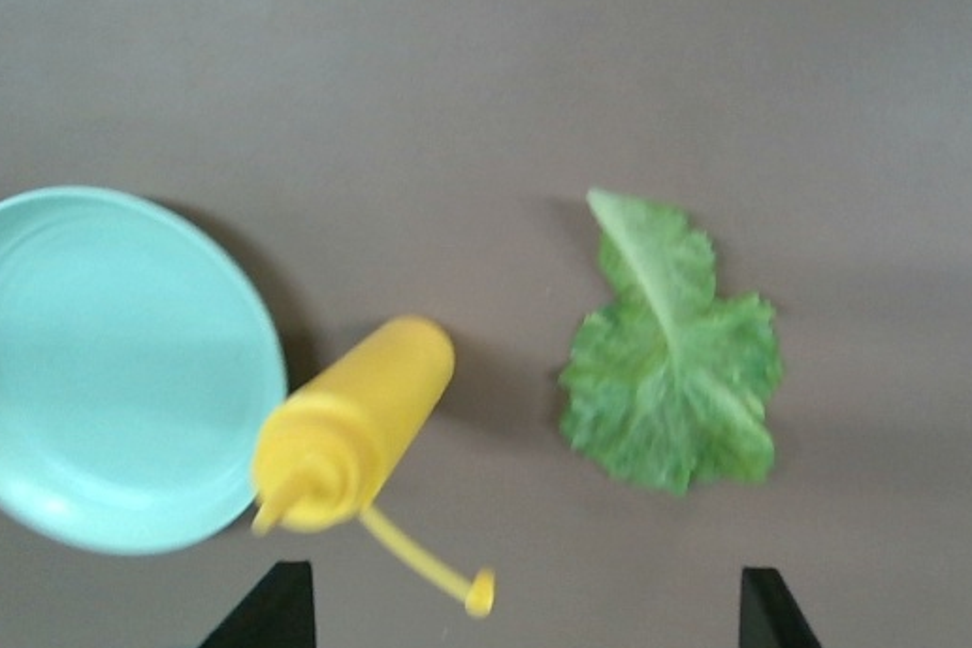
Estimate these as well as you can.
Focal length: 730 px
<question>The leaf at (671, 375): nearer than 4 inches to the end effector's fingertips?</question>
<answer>No.</answer>
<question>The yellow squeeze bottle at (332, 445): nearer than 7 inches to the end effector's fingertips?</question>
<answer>Yes.</answer>
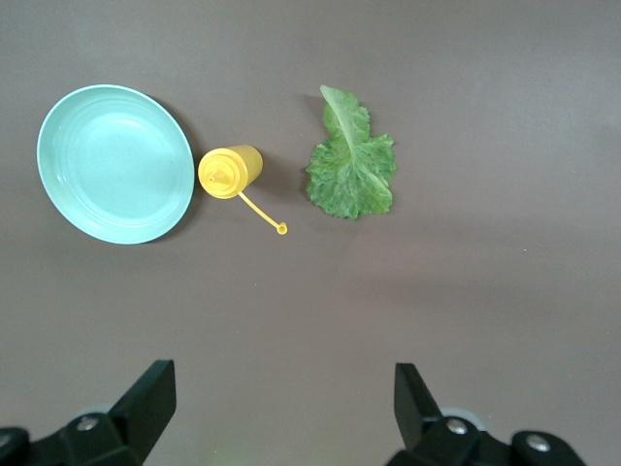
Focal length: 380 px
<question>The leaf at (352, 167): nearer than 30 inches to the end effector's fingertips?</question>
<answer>Yes.</answer>
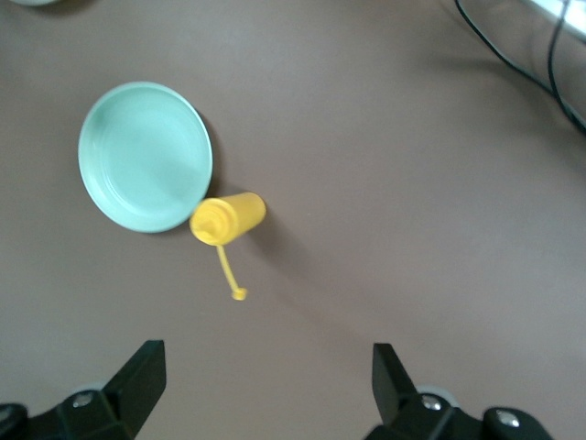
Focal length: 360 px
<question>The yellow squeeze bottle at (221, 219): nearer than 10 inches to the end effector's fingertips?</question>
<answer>Yes.</answer>
